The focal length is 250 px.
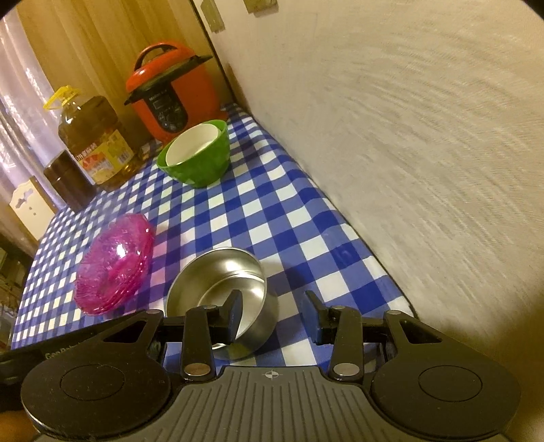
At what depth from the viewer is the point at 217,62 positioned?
64.7cm

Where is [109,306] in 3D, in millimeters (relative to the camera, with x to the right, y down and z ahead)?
(-221, 97, 288)

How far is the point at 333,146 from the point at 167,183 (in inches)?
16.05

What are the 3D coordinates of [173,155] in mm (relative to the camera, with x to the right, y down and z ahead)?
(-191, -157, 459)

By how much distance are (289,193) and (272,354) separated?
22.4 centimetres

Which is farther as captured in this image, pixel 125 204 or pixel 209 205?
pixel 125 204

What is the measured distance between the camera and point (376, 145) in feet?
0.532

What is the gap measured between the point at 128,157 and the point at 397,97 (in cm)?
69.2

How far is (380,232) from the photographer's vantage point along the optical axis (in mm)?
228

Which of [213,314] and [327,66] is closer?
[213,314]

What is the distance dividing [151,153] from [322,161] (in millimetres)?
602

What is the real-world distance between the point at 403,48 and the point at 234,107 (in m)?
0.692

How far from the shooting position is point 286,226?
327mm

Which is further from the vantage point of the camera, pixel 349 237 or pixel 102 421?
pixel 349 237

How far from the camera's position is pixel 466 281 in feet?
0.397

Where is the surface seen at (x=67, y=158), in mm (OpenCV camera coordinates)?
(-634, -239, 578)

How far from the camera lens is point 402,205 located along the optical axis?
0.554 feet

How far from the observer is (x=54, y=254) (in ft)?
1.798

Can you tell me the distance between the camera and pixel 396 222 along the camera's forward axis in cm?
18.8

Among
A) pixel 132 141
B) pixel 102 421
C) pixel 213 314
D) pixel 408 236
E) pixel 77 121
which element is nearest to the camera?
pixel 102 421

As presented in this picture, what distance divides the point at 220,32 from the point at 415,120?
54.0 centimetres

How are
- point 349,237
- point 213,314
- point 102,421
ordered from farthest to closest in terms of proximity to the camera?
point 349,237 > point 213,314 > point 102,421

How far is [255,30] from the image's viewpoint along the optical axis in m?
0.243
